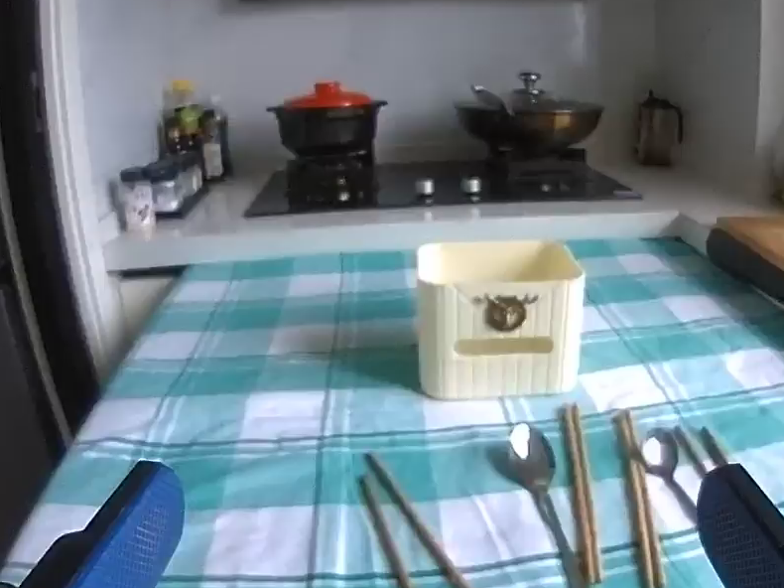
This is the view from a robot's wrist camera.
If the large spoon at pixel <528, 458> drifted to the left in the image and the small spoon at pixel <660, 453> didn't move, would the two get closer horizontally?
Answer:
no
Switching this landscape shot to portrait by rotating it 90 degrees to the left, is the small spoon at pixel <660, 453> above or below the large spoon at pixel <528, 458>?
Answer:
above
